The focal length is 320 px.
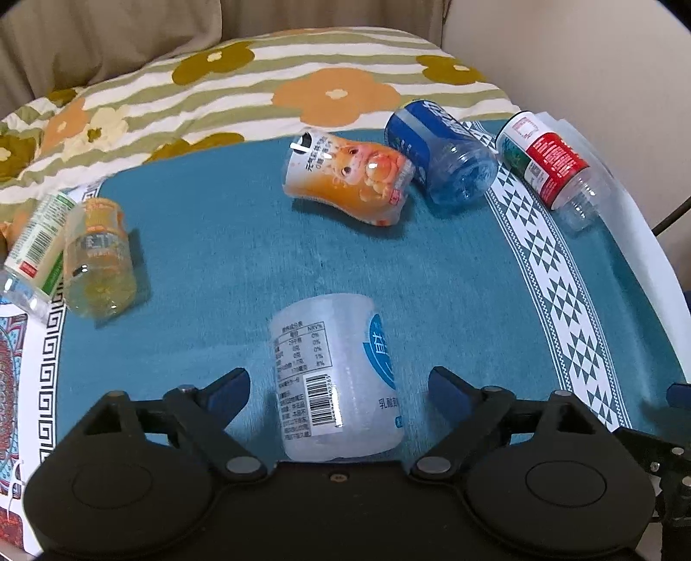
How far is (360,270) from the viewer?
0.743 feet

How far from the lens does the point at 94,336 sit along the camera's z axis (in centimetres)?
19.9

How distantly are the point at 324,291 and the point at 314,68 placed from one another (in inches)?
29.95

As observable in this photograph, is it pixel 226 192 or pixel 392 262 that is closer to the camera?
pixel 392 262

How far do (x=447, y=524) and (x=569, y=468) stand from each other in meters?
0.032

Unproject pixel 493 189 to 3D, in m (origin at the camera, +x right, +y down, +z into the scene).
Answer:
(0.146, -0.104, 0.269)

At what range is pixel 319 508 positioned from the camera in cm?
4.9

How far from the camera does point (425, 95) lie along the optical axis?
0.639 metres

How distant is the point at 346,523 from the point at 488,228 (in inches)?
10.12

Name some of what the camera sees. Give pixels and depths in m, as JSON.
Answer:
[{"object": "white frosted cup", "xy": [335, 380], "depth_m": 0.131}, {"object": "teal cloth", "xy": [225, 268], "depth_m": 0.226}, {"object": "floral quilt", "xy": [259, 86], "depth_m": 0.651}]

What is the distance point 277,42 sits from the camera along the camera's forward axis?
74.5cm

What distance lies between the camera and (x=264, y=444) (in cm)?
17.5

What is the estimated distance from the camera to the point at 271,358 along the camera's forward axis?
0.654 ft

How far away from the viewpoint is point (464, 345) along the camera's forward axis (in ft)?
0.670

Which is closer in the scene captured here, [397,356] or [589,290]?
[397,356]

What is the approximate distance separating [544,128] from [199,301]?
34.4cm

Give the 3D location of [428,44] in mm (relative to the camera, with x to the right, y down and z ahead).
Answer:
(316, -905, 846)

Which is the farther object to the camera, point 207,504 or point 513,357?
point 513,357
